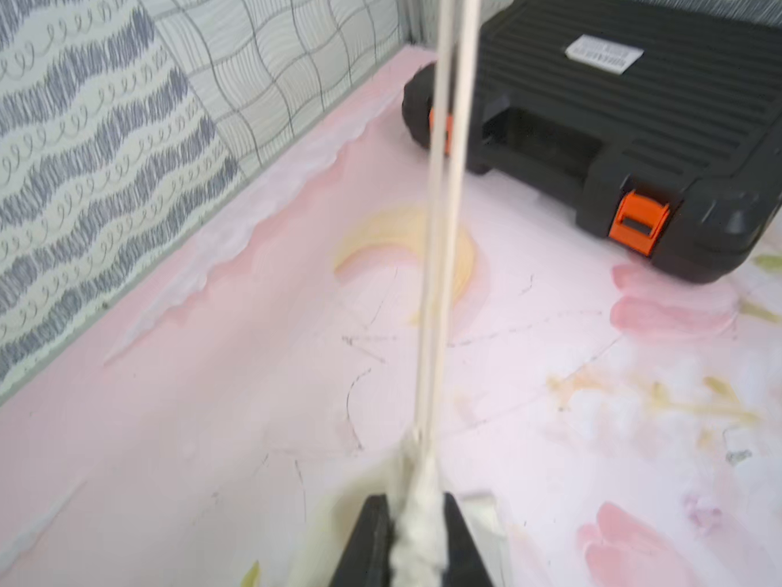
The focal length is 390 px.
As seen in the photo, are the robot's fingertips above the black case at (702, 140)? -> No.
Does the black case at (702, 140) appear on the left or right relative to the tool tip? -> Relative to the end effector, the black case at (702, 140) falls on the right.
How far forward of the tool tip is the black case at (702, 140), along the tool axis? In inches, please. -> The along-axis distance from the fingertips to the black case at (702, 140) works out to 10.9 in.
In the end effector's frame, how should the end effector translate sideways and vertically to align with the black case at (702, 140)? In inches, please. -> In the gripper's own frame, pointing the fingers straight at the black case at (702, 140) calls for a shift of 9.5 in to the right and 2.0 in up.
